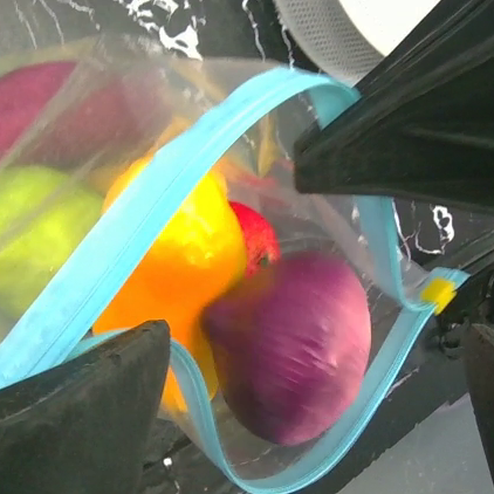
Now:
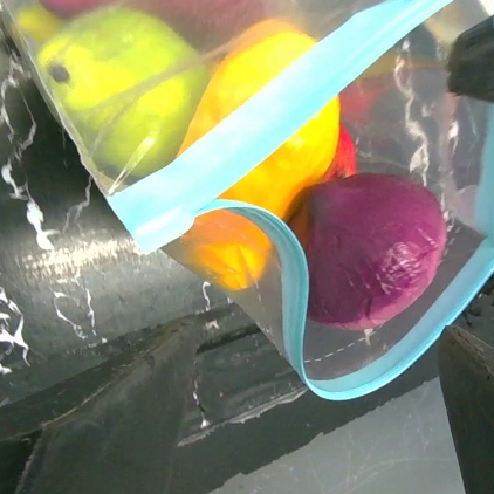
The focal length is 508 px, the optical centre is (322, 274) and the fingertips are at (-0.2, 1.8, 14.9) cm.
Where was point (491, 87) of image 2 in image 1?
[334, 183]
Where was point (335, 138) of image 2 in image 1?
[236, 230]
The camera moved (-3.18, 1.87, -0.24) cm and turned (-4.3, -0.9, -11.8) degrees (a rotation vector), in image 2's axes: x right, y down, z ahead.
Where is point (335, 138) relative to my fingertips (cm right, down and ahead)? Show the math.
In image 1: (236, 230)
Lens distortion: small
With the camera's turn undone = (236, 230) rotated by (4.3, 0.9, 11.8) degrees = (258, 176)
Parallax in x = 258 − 335 = -77 px
Pixels from centre = 258 − 322 = -64 px
Depth = (focal length × move right − pixels from centre × move ahead) / parallax = (508 × (-3.18) − (-64) × (-0.24)) / (-77) = (-1615.44 − 15.36) / (-77) = -1630.8 / (-77) = 21.2 cm
Right of the camera = (x − centre x) × depth / focal length = (335 − 322) × 21.2 / 508 = 0.5 cm
Down from the camera = (y − centre y) × depth / focal length = (138 − 274) × 21.2 / 508 = -5.7 cm
Offset = (right, down, depth) − fingertips = (0.5, -5.7, 21.2) − (-0.2, 1.8, 14.9) = (0.7, -7.5, 6.3) cm
Would closing now pinch that exact spot? no
